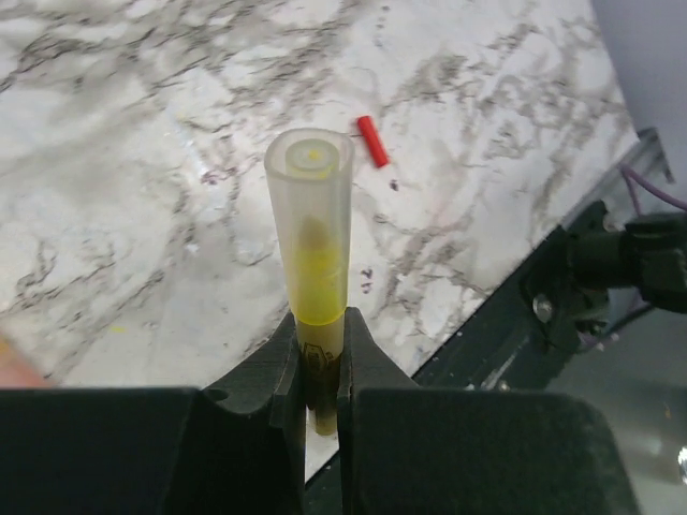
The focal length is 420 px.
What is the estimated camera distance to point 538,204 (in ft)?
1.505

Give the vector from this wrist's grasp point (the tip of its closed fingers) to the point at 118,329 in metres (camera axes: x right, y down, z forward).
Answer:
(-0.122, 0.019, 0.086)

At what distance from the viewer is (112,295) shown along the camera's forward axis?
234mm

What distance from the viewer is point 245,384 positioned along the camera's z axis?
0.261 ft

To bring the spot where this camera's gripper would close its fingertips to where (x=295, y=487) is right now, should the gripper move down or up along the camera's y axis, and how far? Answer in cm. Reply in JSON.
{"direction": "down", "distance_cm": 2.1}

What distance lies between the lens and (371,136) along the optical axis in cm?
33.2

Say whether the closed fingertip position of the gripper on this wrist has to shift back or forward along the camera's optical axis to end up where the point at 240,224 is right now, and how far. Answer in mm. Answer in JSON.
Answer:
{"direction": "forward", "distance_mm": 129}

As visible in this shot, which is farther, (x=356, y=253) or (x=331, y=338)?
(x=356, y=253)

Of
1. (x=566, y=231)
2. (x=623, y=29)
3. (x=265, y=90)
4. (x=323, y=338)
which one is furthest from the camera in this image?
(x=623, y=29)

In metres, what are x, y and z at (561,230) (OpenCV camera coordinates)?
(0.244, -0.037, 0.476)

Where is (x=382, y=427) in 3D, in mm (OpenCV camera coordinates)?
(3, 13, 32)

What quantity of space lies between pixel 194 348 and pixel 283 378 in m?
0.192

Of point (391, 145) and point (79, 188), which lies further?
point (391, 145)

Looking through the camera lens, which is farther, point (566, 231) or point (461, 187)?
point (566, 231)

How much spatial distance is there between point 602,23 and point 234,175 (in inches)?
23.51

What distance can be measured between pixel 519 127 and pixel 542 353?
0.796ft

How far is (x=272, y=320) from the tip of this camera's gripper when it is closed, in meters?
0.144

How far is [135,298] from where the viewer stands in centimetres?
24.1

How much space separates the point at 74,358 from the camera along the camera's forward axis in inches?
8.76

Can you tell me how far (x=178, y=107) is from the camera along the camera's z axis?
0.261 meters

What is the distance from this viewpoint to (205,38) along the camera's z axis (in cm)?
27.4

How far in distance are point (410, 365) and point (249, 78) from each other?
24.9cm

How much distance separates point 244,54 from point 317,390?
0.847ft

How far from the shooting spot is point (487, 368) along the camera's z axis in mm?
394

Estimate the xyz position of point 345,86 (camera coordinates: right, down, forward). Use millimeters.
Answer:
(-2, -139, 331)

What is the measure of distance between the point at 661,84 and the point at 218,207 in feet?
2.110

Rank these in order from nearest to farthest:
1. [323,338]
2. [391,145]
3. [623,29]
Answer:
[323,338] → [391,145] → [623,29]
